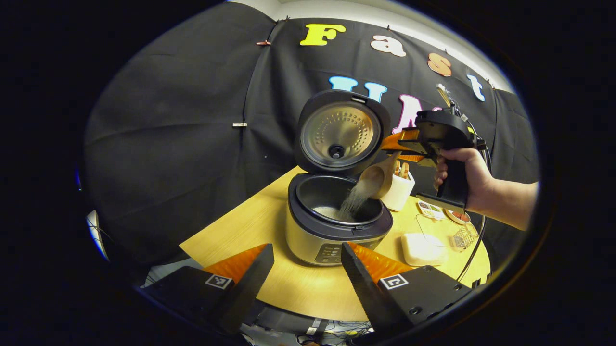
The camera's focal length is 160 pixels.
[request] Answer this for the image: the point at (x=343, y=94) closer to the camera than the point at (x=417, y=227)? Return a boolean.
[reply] True
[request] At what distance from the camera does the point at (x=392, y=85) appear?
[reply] 0.631 meters.
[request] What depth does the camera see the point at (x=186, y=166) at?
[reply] 0.577 meters.
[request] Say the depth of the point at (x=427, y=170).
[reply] 0.721 meters.
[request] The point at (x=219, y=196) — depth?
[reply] 0.842 meters.
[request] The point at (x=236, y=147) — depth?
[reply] 0.863 meters.
